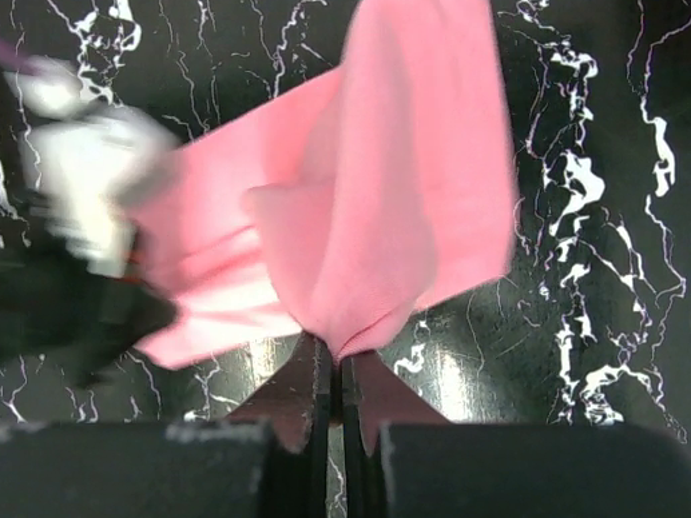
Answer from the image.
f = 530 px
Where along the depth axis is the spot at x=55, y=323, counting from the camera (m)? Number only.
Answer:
0.237
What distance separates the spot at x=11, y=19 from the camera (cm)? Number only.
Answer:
40.0
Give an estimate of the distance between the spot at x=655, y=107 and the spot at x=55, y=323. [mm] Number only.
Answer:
379
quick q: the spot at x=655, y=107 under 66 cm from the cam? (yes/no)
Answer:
yes
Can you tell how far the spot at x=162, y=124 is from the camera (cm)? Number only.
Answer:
39.4
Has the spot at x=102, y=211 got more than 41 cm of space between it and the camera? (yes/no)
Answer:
no
